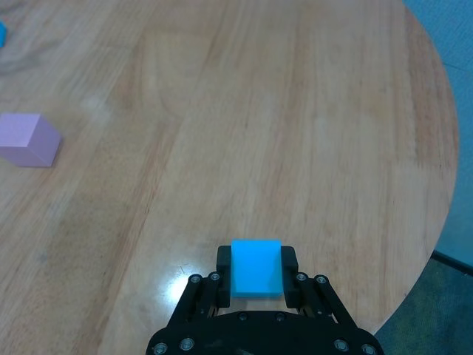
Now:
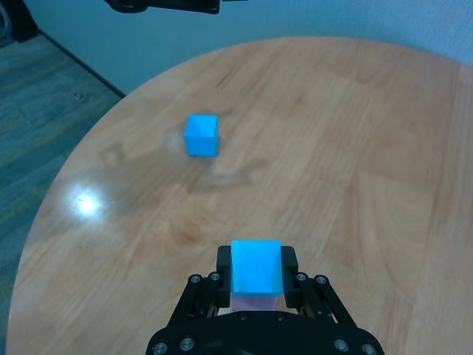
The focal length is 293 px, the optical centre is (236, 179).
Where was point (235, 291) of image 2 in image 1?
moved
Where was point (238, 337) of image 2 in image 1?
on the gripper
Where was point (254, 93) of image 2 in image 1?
out of view
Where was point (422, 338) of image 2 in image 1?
[185, 145]
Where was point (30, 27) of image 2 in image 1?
out of view
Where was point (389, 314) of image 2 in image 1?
[160, 135]
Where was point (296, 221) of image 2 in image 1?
[82, 85]
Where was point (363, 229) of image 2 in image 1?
[144, 78]
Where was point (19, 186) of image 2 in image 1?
out of view
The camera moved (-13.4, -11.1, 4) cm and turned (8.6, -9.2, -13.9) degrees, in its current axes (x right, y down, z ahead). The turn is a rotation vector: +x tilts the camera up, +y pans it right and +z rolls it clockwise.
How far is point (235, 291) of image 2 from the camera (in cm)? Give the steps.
Same point in image 1: it moved, so can't triangulate
Depth by eye ~ 15.0 cm
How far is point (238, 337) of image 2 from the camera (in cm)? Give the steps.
Same point in image 1: it moves with the camera, so can't triangulate
Depth by eye ~ 9.6 cm
